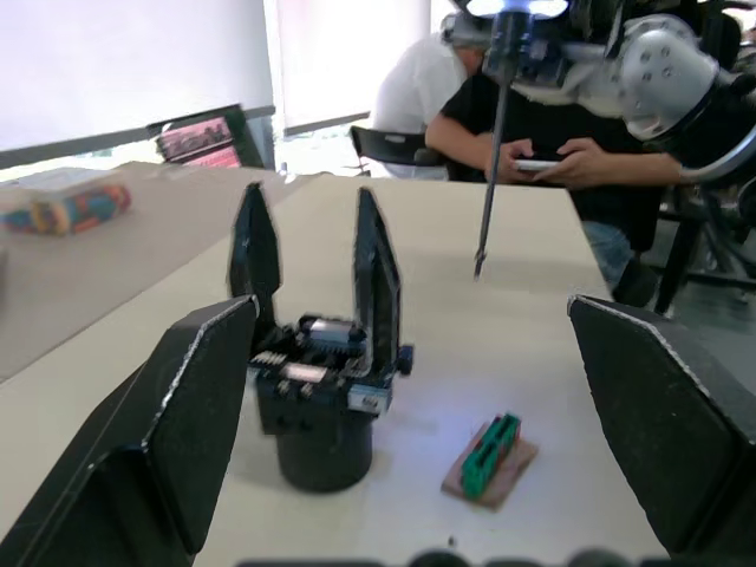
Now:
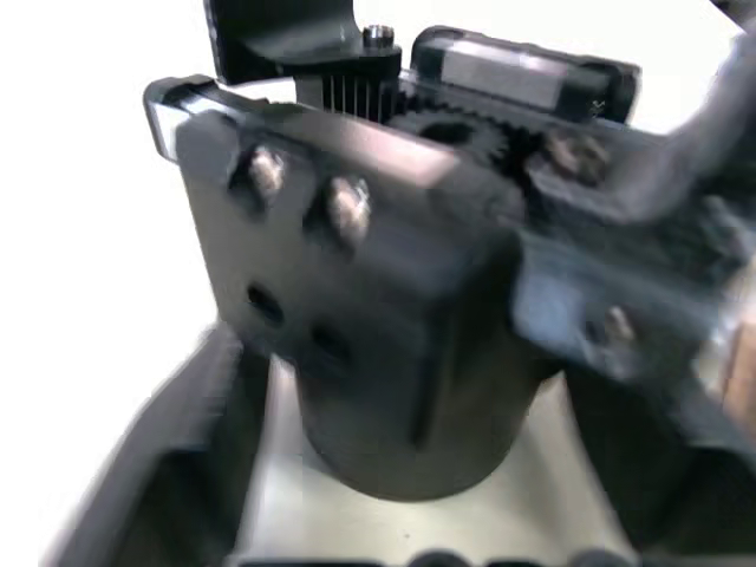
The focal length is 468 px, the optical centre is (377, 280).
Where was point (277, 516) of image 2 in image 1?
[258, 518]
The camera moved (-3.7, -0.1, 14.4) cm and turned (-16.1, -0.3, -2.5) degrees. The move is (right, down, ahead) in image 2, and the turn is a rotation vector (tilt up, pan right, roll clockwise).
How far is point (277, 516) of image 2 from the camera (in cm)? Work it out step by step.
In image 1: (258, 518)
Lens distortion: small
With the camera's turn undone = (258, 518) rotated by (16.1, 0.3, 2.5) degrees = (265, 365)
Disparity in y = 365 - 516 = -151 px
Pixels from centre = 365 - 280 = 85 px
Depth = (focal length * move down - pixels from centre * move ahead) / disparity = (468 * (-0.1) - 85 * 14.4) / (-151) = (-46.8 - 1224) / (-151) = -1270.8 / (-151) = 8.4 cm
